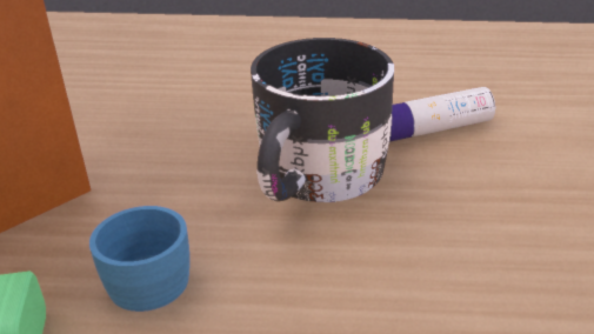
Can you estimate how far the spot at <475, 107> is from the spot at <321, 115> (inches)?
4.8
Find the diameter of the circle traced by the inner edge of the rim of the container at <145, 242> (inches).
1.3
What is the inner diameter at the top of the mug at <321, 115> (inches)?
2.6
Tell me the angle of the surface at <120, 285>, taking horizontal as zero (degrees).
86
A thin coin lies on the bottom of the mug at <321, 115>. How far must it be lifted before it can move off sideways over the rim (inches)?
2.3
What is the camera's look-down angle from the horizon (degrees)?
34
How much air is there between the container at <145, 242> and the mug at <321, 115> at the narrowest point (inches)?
1.5
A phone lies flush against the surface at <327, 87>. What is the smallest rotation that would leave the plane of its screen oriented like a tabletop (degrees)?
88
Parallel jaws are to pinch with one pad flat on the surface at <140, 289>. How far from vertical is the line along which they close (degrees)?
85
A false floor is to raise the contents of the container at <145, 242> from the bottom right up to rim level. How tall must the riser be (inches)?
1.0
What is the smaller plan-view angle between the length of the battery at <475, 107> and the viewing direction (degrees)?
73
